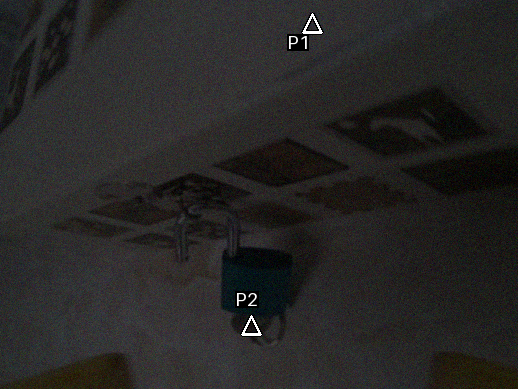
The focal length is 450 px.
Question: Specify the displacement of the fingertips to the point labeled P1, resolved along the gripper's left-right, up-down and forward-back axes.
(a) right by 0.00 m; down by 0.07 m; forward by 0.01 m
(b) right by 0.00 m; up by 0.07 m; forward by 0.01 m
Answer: (b) right by 0.00 m; up by 0.07 m; forward by 0.01 m

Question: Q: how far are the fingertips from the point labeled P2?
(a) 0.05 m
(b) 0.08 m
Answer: (b) 0.08 m

